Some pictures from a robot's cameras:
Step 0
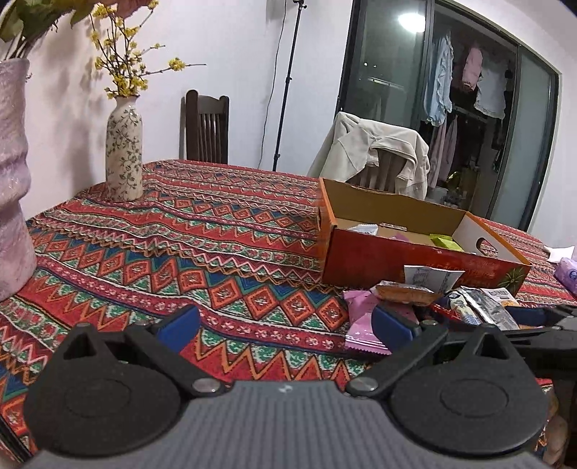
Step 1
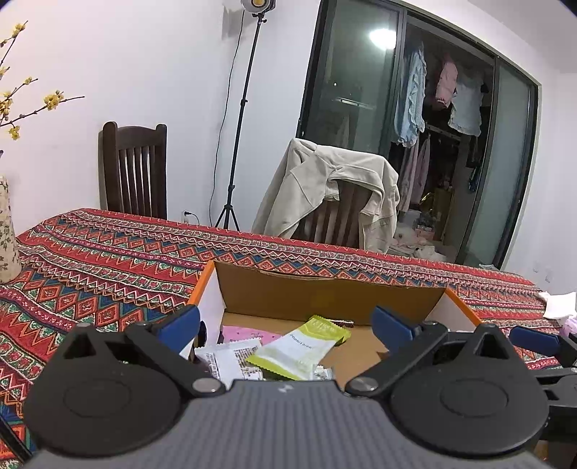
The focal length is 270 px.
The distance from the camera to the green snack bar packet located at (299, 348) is 0.23 metres.
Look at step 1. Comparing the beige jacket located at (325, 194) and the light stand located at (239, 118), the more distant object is the light stand.
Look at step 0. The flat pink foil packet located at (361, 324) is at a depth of 0.21 metres.
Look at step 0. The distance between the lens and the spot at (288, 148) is 1.88 metres.
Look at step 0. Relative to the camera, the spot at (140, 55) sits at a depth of 0.37 metres.
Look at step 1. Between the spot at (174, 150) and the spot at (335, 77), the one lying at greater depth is the spot at (335, 77).
